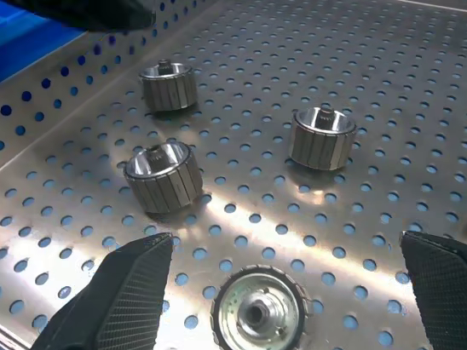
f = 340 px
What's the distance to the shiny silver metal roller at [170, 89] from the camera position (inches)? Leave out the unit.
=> 9.0
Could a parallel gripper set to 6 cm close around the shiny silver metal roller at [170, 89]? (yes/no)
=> yes
